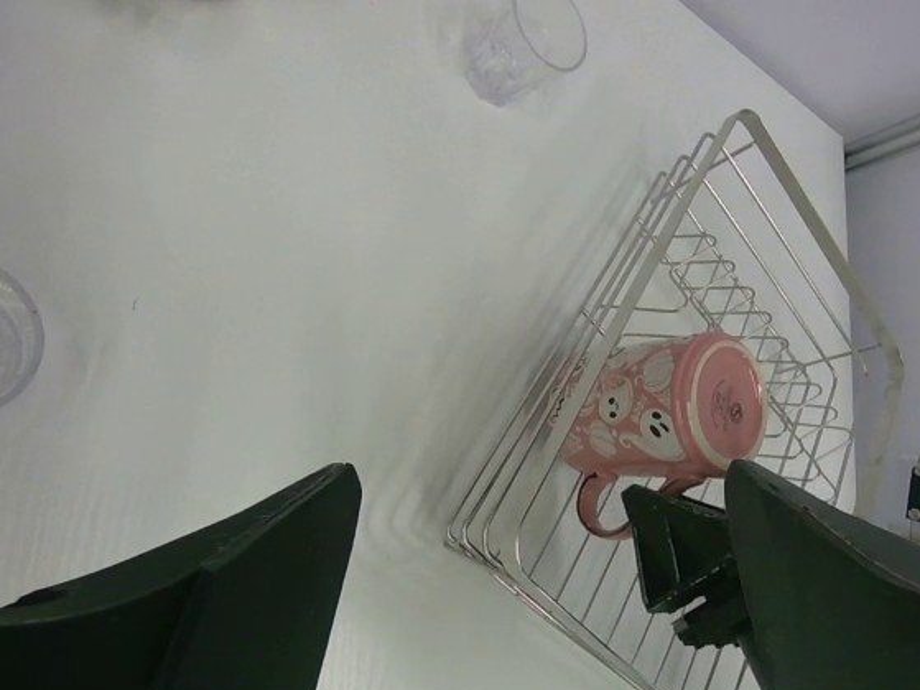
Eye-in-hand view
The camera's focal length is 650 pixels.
- From the jaws, how far left or right is the pink mug?
1: 7.6 cm left 2: 7.6 cm right
- 2
- Give the horizontal offset in the image from the fingertips to the cup at (532, 41).
- 0.7 cm left
- How far is it, along the gripper's heading, from the fingertips to the pink mug?
1: 27.4 cm 2: 14.5 cm 3: 7.6 cm
- 2
- How much more forward travel do the fingers need to be level with the cup at (532, 41)?
1: 5.0 cm 2: 9.9 cm 3: 19.4 cm 4: 38.0 cm
- 4
